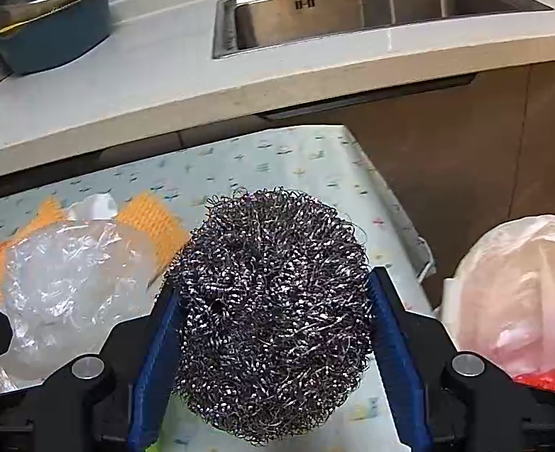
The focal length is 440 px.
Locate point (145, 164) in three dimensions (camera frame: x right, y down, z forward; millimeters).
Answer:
(-167, -75, 538)

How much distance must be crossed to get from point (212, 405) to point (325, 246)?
55 mm

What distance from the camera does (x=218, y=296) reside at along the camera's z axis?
4.50 inches

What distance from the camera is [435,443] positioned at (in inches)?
2.62

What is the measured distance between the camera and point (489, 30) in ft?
1.709

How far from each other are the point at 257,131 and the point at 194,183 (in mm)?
118

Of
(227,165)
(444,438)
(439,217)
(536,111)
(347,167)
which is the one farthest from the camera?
(439,217)

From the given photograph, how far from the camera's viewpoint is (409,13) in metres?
0.884

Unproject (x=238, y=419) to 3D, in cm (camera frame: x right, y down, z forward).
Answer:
(-1.1, 5.4, 11.5)

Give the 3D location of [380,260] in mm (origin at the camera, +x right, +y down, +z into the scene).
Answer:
(83, 29, 348)

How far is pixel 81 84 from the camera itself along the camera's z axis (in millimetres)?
639

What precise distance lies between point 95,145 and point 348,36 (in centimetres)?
37.6

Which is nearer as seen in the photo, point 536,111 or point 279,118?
point 279,118

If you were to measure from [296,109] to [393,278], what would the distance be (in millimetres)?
283

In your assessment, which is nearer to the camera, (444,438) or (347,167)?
(444,438)

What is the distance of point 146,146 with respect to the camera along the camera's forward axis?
1.802 feet

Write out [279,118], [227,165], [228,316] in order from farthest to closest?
[279,118] → [227,165] → [228,316]

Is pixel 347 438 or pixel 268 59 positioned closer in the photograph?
pixel 347 438

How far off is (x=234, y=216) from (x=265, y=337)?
0.036m

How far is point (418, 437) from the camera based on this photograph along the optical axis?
69 mm

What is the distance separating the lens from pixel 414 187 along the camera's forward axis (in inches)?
25.83

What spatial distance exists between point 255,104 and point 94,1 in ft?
1.674

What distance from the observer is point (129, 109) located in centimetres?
51.0
